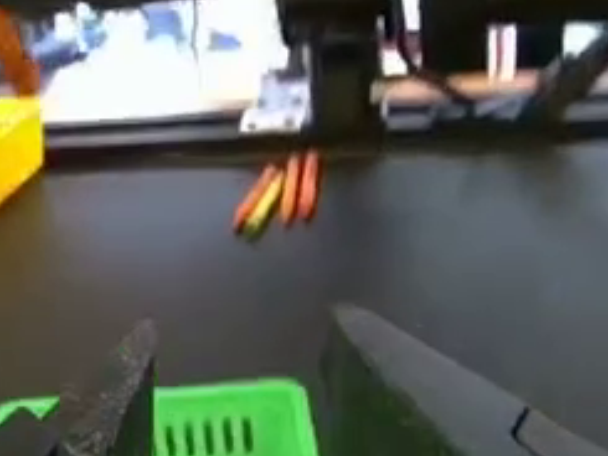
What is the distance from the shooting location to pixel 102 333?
1.408ft

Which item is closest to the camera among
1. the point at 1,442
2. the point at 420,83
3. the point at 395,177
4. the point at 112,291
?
the point at 1,442

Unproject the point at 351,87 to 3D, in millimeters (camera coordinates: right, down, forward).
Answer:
(33, -109, 639)

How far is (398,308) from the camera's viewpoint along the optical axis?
0.44 m

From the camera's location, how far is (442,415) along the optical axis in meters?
0.08

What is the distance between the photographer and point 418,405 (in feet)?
0.26

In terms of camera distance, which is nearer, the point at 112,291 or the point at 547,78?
the point at 112,291

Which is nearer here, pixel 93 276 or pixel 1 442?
pixel 1 442

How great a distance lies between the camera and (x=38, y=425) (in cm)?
6.9

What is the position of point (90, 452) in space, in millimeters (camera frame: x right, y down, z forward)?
(-18, 19, 66)

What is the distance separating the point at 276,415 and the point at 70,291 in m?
0.23

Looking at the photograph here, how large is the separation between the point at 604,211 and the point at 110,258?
302mm

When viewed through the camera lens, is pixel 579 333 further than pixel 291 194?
No

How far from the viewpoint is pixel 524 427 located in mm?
75

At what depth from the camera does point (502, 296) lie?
445 mm

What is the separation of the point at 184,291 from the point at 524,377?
7.37 inches

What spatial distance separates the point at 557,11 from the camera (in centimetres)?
89.3

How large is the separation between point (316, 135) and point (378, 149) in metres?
0.05

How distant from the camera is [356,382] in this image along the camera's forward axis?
9.1 cm

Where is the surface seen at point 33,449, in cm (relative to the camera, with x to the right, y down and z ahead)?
(-2.3, 1.9, 6.5)

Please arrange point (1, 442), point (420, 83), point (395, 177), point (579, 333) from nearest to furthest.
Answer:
point (1, 442)
point (579, 333)
point (395, 177)
point (420, 83)

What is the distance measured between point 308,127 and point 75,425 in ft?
1.92

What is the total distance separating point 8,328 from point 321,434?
0.643ft
